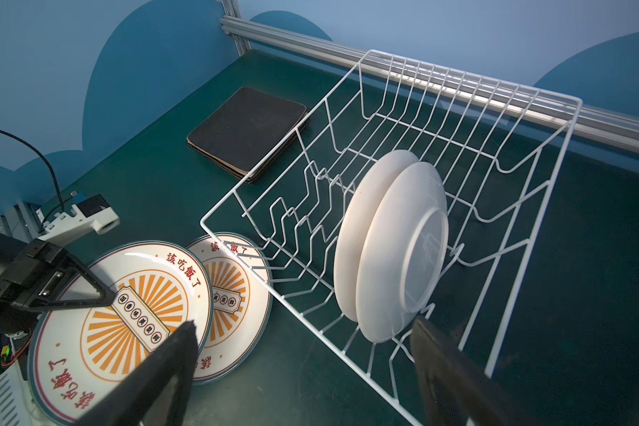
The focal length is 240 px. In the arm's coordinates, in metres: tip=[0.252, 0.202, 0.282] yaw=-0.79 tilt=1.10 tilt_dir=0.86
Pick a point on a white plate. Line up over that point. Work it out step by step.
White plate: at (379, 179)
Where the gripper would land: (325, 363)
Gap right in the picture ≈ 0.070 m
Gap up in the picture ≈ 0.135 m
Picture right, in the arm's axes = (cos(yaw), sin(yaw)) = (cos(-0.79), sin(-0.79)) = (0.704, -0.710)
Picture up, in the arm's axes = (-sin(yaw), cos(yaw)) = (0.710, 0.704)
Move = gap right · picture right + gap up · picture up = 0.070 · (0.704, -0.710) + 0.135 · (0.710, 0.704) = (0.145, 0.045) m
New position = tip + move = (0.252, 0.202) + (0.145, 0.045) = (0.397, 0.247) m
Distance to move = √(0.145² + 0.045²) = 0.152 m
Lined up before moving (within 0.02 m)? 0.152 ≥ 0.02, so no
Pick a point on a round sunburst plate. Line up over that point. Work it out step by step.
Round sunburst plate: at (88, 345)
Where the gripper would land: (325, 363)
Gap right in the picture ≈ -0.276 m
Gap up in the picture ≈ 0.017 m
Picture right, in the arm's axes = (cos(yaw), sin(yaw)) = (cos(-0.79), sin(-0.79)) = (0.704, -0.710)
Picture up, in the arm's axes = (-sin(yaw), cos(yaw)) = (0.710, 0.704)
Move = gap right · picture right + gap up · picture up = -0.276 · (0.704, -0.710) + 0.017 · (0.710, 0.704) = (-0.182, 0.208) m
New position = tip + move = (0.252, 0.202) + (-0.182, 0.208) = (0.070, 0.410) m
Distance to move = √((-0.182)² + 0.208²) = 0.276 m
Lined up before moving (within 0.02 m)? 0.276 ≥ 0.02, so no
